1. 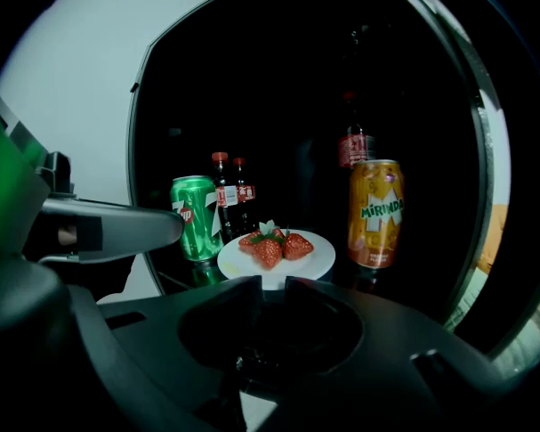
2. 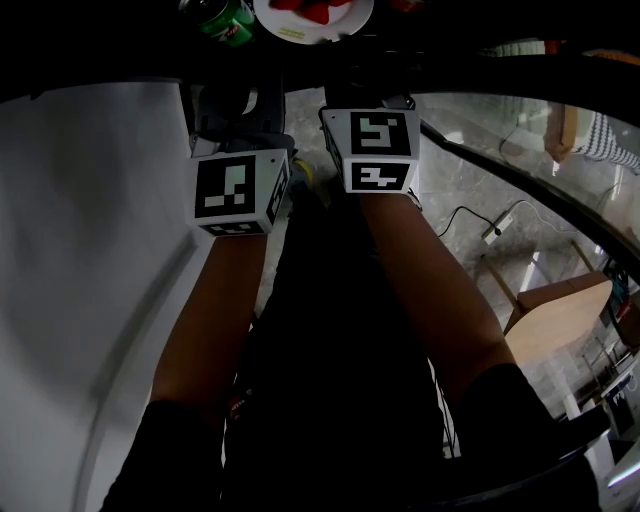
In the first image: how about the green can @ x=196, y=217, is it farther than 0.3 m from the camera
No.
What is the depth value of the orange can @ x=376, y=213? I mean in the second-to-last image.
About 0.108 m.
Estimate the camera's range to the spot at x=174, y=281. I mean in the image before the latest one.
About 0.128 m.
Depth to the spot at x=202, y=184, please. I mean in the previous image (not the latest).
About 0.158 m.
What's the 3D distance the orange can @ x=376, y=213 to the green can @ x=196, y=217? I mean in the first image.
About 0.200 m.
